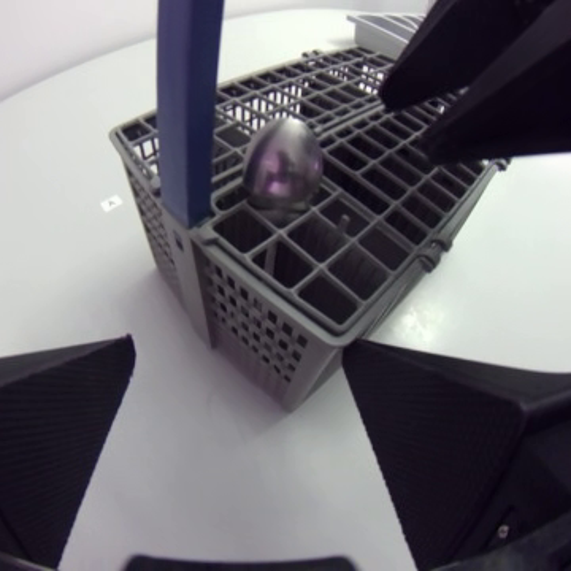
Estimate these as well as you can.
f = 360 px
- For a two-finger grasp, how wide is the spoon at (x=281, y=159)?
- 2.7 centimeters
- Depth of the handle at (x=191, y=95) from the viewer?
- 8.9 centimeters
